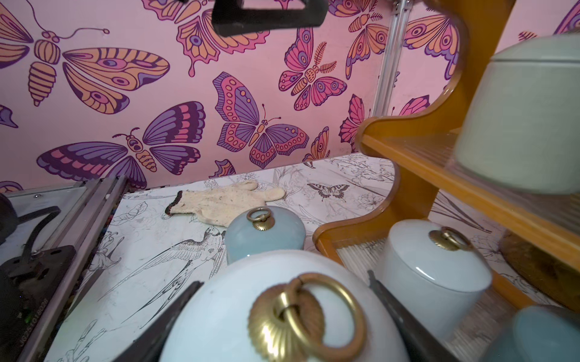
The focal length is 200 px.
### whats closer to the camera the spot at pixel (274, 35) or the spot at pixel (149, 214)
That would be the spot at pixel (149, 214).

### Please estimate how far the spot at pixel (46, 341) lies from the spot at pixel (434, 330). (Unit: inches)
Estimated: 14.4 inches.

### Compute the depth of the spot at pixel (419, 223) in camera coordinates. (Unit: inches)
The spot at pixel (419, 223) sits about 7.6 inches away.

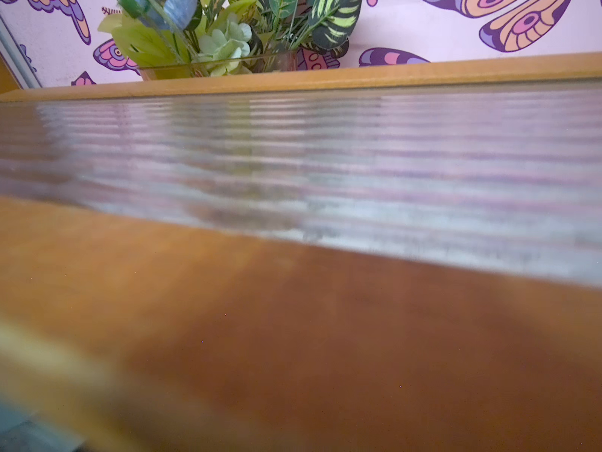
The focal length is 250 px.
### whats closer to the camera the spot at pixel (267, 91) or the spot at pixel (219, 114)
That would be the spot at pixel (219, 114).

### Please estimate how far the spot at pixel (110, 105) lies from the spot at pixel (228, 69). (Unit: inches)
Estimated: 4.9 inches.

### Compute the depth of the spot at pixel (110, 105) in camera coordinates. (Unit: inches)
The spot at pixel (110, 105) sits about 5.9 inches away.

